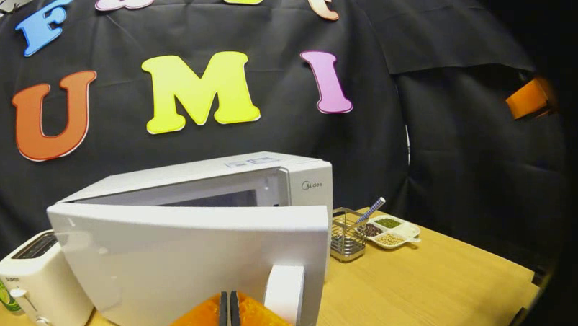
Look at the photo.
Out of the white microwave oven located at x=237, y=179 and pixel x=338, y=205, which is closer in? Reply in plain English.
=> Looking at the white microwave oven located at x=237, y=179 and pixel x=338, y=205, the camera sits closer to the white microwave oven located at x=237, y=179.
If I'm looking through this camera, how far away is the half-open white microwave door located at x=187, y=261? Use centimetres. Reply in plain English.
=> Relative to the camera, the half-open white microwave door located at x=187, y=261 sits at a depth of 13.3 cm.
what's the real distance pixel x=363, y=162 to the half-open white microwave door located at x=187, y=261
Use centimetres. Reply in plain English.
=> Between pixel x=363, y=162 and the half-open white microwave door located at x=187, y=261, the distance is 79.3 cm.
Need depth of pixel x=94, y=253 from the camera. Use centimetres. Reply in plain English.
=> The estimated depth of pixel x=94, y=253 from the camera is 14.3 cm.
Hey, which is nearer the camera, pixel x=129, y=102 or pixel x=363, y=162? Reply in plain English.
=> Pixel x=129, y=102 and pixel x=363, y=162 differ in depth, and the closer of them is pixel x=129, y=102.
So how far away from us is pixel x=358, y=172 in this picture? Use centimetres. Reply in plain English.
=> In camera coordinates, pixel x=358, y=172 has a depth of 83.6 cm.
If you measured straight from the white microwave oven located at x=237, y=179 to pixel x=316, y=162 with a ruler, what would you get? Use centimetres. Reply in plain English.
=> Measured in 3D, the distance from the white microwave oven located at x=237, y=179 to pixel x=316, y=162 is 10.7 cm.
